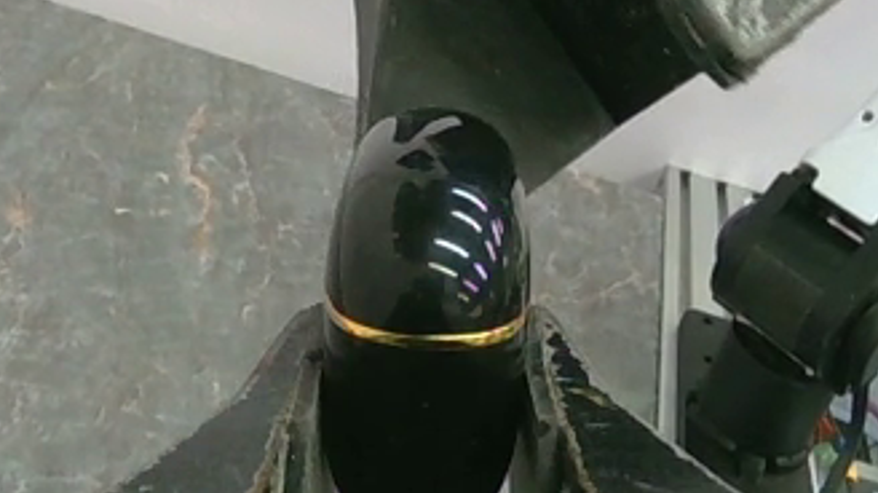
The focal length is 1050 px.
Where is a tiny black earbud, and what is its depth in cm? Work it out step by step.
Position in the image: (432, 245)
Opposite edges: (324, 315), (524, 326)
Apparent size = √((524 - 324)² + (326 - 315)²) = 200 px
Physical size ≈ 2.2 cm
Distance from the camera = focal length · physical size / apparent size = 1050 · 2.2 / 200 = 11.6 cm
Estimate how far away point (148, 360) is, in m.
0.509
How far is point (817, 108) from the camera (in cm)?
79.9
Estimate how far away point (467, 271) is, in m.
0.107
